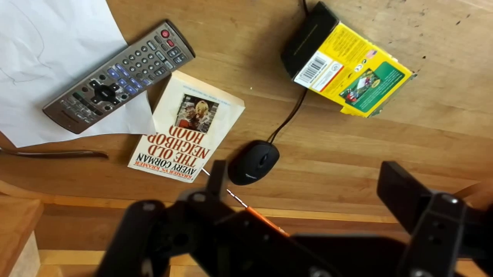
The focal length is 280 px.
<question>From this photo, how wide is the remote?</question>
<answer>49 mm.</answer>
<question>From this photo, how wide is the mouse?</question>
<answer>59 mm.</answer>
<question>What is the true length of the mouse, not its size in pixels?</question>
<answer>95 mm.</answer>
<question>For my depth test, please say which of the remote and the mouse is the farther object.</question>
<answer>The mouse.</answer>
